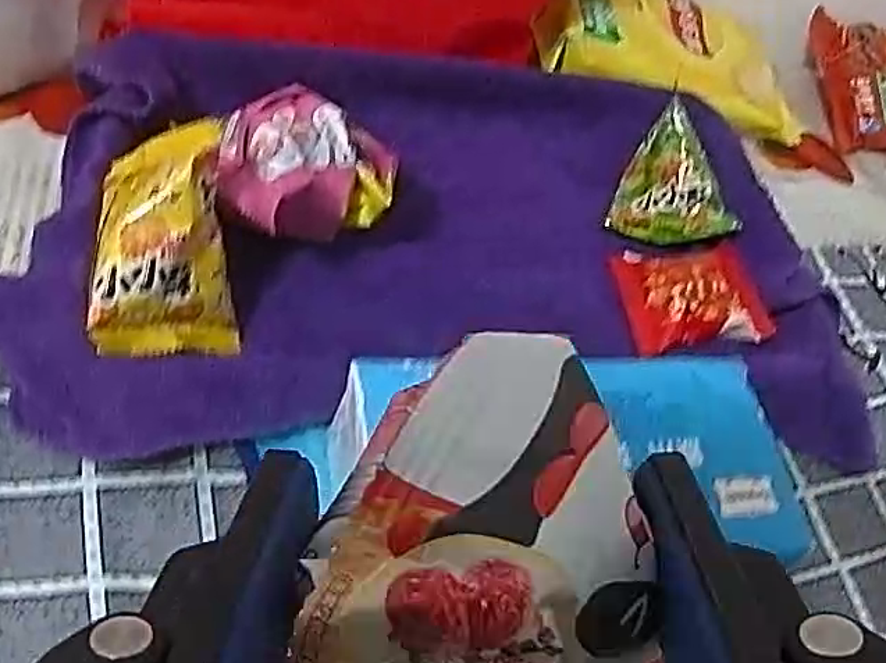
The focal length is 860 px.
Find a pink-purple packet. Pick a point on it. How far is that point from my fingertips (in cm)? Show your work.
Where the fingertips would meet: at (471, 480), depth ≈ 13.1 cm
Pink-purple packet: at (292, 160), depth ≈ 31.7 cm
Forward = object depth - fingertip depth = 31.7 - 13.1 = 18.6 cm
Right of the fingertips ≈ -6.8 cm
Down from the fingertips ≈ -7.1 cm
Distance = √(forward² + right² + down²) = √(18.6² + (-6.8)² + (-7.1)²) = 21.0 cm
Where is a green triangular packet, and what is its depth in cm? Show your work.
Pixel: (675, 181)
Opposite edges: (606, 212), (711, 164)
Size in the image = √((711 - 606)² + (212 - 164)²) = 115 px
Actual size ≈ 6.0 cm
Distance = focal length · actual size / size in the image = 860 · 6.0 / 115 = 44.9 cm
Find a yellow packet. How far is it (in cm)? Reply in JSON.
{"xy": [160, 250], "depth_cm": 28.7}
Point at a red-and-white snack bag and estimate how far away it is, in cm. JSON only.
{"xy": [473, 542], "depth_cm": 9.1}
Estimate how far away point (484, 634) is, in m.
0.09
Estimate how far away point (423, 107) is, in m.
0.46
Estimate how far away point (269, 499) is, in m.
0.10
